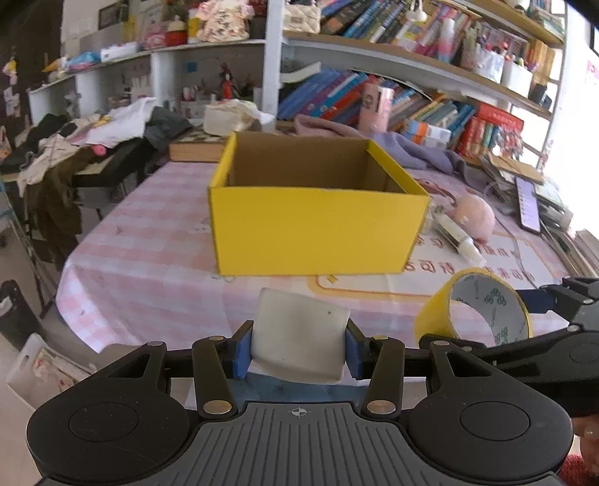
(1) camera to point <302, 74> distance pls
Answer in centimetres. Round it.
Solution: 67 centimetres
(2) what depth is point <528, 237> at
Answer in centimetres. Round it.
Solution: 49 centimetres
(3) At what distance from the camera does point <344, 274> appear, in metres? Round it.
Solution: 0.34 metres
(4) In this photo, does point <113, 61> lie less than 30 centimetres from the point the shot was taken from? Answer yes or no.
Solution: no
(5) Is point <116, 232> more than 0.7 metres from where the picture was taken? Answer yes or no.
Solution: no
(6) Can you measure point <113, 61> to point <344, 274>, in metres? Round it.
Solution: 1.06 metres
